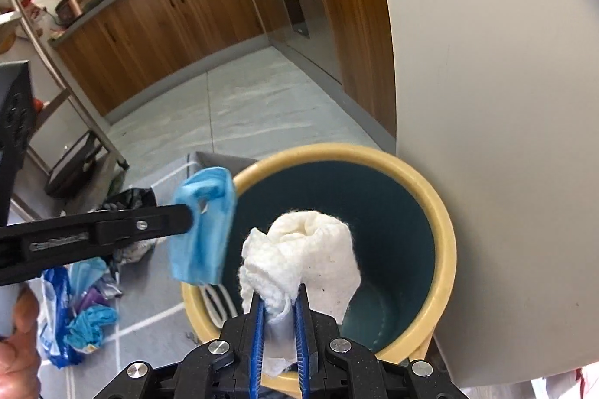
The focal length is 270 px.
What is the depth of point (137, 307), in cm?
28.4
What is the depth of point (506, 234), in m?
0.151
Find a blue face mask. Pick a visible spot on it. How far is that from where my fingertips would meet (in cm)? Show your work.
Where the fingertips would meet: pixel (284, 302), depth ≈ 12.9 cm
Blue face mask: pixel (197, 251), depth ≈ 16.6 cm
Ahead = object depth - fingertip depth = 16.6 - 12.9 = 3.7 cm
Right of the fingertips ≈ -5.5 cm
Down from the fingertips ≈ -2.2 cm
Distance = sqrt(ahead^2 + right^2 + down^2) = sqrt(3.7^2 + (-5.5)^2 + (-2.2)^2) = 7.0 cm
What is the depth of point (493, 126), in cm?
12.8
